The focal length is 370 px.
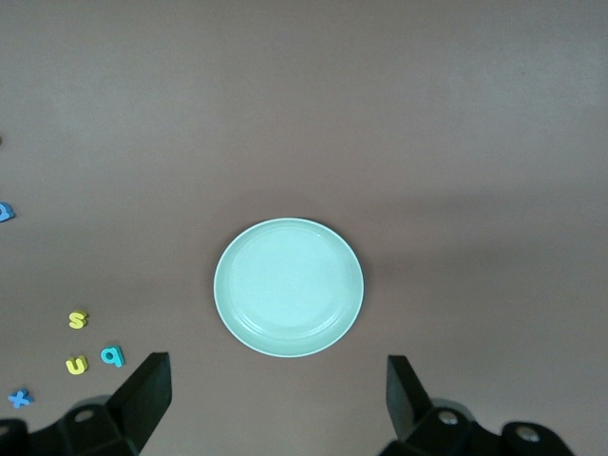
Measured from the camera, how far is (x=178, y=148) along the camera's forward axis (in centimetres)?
46.7

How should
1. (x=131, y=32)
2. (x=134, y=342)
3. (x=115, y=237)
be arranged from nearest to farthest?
(x=131, y=32), (x=115, y=237), (x=134, y=342)

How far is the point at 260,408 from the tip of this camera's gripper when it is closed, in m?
0.46

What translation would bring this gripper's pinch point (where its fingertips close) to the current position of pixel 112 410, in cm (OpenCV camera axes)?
(-4.9, -0.4, -5.1)

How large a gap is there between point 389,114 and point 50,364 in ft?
1.94

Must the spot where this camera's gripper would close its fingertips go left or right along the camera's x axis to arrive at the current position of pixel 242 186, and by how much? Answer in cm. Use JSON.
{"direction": "left", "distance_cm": 7.2}

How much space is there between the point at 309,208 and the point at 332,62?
0.18 metres

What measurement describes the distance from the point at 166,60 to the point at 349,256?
1.096ft

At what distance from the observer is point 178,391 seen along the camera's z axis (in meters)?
0.55

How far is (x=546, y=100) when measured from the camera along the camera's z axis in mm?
461

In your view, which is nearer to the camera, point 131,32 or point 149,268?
point 131,32

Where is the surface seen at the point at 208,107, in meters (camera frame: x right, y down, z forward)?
(-0.122, -0.151, 0.456)

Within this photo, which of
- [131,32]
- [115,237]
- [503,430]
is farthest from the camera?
[115,237]

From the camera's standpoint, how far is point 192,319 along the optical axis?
0.52 metres

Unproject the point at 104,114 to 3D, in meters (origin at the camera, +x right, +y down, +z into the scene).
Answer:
(-0.252, -0.143, 0.455)

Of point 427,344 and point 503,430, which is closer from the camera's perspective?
point 503,430

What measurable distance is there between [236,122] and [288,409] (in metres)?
0.43

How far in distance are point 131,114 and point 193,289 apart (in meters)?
0.24

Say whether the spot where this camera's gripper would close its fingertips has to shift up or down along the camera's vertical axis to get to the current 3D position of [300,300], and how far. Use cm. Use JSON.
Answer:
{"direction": "down", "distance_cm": 4.0}

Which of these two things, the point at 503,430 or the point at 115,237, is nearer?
the point at 503,430

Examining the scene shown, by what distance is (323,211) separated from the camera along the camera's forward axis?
1.604 ft

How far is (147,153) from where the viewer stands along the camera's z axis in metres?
0.47

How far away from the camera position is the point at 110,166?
470 millimetres

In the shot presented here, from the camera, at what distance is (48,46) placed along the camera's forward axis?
436mm

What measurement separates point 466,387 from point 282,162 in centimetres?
43.4

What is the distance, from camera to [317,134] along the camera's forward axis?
46.6 centimetres

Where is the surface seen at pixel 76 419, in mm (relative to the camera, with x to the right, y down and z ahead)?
(-64, 53, 102)
